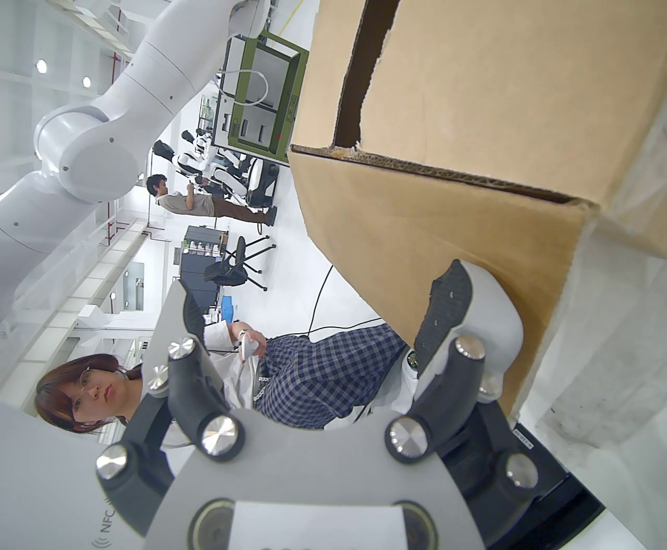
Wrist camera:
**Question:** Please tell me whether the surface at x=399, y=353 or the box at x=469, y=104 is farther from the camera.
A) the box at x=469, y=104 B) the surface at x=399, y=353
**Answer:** B

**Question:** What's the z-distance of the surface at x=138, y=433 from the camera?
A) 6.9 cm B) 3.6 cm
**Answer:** A

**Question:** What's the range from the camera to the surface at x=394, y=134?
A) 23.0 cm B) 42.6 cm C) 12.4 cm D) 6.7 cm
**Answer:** C

